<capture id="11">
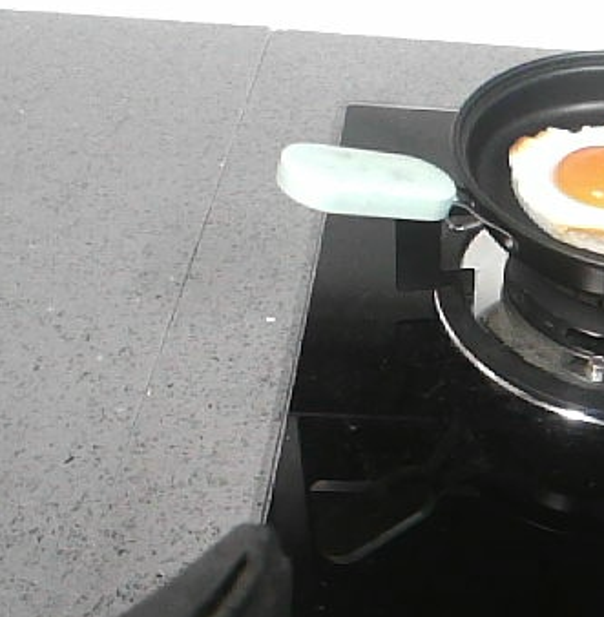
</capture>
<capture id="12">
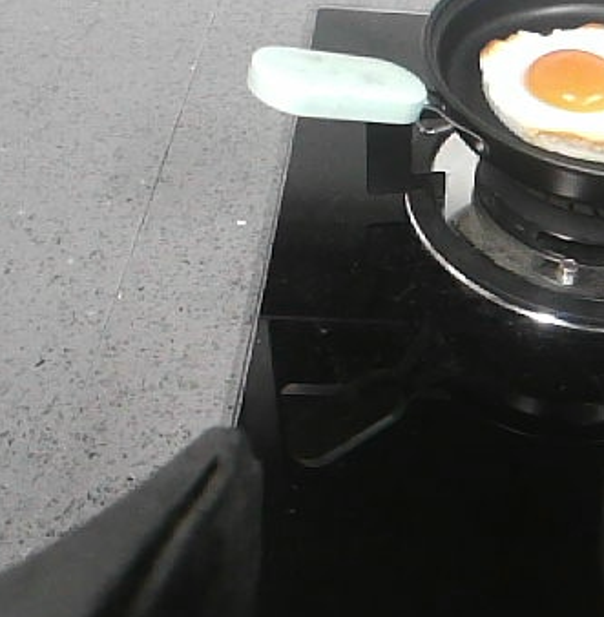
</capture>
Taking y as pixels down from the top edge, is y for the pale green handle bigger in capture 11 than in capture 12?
Yes
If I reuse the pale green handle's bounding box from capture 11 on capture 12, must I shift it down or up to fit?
Up
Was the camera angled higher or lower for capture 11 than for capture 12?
Higher
